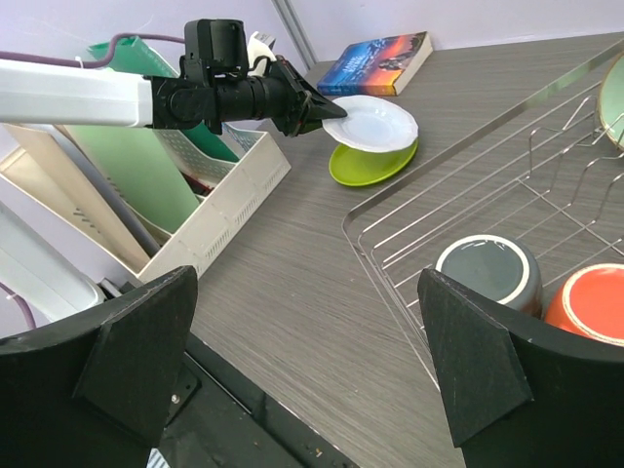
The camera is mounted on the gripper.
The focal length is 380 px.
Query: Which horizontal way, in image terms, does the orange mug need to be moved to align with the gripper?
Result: Left
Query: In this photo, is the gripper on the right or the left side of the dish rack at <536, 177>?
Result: Left
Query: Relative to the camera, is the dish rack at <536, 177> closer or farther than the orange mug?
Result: Farther
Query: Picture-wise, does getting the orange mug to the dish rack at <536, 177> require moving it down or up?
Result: Up
